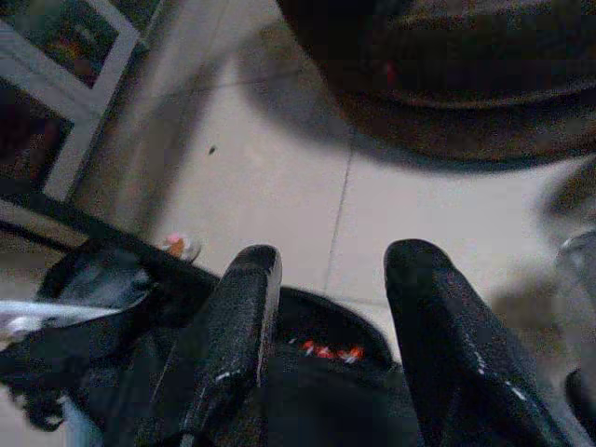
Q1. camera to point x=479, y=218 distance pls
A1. Point x=479, y=218 lies at roughly 66.4 cm from the camera.

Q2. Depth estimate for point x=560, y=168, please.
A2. The depth of point x=560, y=168 is 63.5 cm.

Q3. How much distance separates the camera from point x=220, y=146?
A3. Relative to the camera, point x=220, y=146 sits at a depth of 98.7 cm.

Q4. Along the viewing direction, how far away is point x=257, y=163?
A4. Point x=257, y=163 is at a depth of 91.7 cm.

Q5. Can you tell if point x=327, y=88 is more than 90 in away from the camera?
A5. Nope

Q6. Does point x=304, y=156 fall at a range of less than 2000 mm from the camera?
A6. Yep

